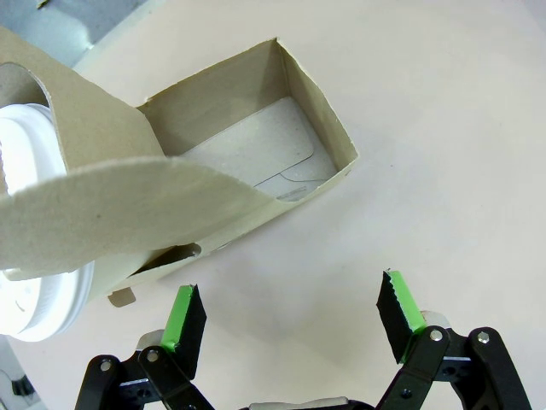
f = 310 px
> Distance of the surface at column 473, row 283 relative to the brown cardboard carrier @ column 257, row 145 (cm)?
21.4 centimeters
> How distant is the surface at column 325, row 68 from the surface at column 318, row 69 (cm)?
0.6 centimeters
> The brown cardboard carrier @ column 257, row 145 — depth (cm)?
24.7 centimeters
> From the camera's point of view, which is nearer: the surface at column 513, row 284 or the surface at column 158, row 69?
The surface at column 513, row 284
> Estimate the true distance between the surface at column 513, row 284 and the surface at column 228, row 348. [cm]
25.6 centimeters
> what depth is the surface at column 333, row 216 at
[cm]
23.5 centimeters
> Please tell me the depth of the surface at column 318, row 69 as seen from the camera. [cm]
24.4 centimeters
